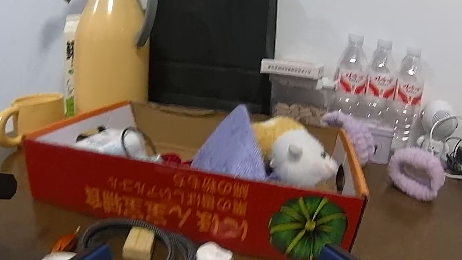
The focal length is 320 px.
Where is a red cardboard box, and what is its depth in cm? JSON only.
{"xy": [172, 199], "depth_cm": 25.2}
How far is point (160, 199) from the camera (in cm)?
25.5
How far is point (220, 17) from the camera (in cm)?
54.4
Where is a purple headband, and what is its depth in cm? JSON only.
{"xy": [416, 171], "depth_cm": 38.2}
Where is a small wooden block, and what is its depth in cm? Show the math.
Location: (137, 243)
Endpoints: (124, 242), (153, 248)
Size in the image = sqrt((153 - 124)^2 + (248 - 242)^2) = 30 px
Actual size ≈ 2.3 cm
Distance from the camera = focal length * actual size / size in the image = 320 * 2.3 / 30 = 24.5 cm
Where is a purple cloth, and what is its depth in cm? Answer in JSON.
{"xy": [231, 145], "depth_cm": 31.7}
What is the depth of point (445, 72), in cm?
52.4
